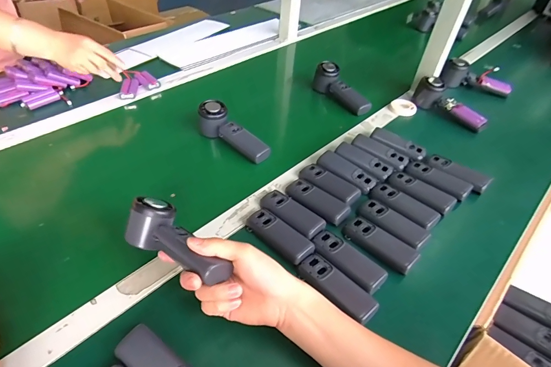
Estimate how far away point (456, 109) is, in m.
0.677
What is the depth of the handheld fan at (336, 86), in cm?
75.2
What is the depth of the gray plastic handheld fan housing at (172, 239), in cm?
37.8
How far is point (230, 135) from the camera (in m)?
0.578
